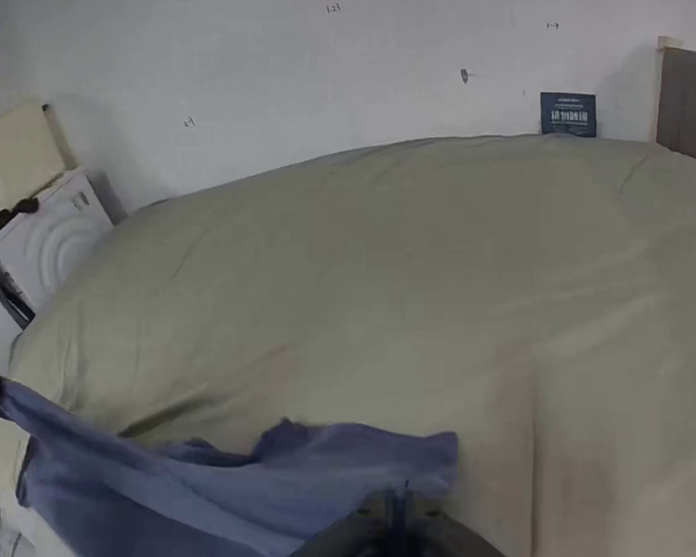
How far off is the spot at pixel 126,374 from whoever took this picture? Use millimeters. That's 450 millimeters.
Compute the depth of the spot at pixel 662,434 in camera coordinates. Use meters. It's about 0.180 meters away.
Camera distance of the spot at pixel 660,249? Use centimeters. Around 33.2 centimeters.
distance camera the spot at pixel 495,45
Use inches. 31.8 inches from the camera.
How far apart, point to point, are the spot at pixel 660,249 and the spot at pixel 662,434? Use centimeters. It comes to 27.9 centimeters.
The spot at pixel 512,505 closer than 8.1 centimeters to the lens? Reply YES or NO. NO.
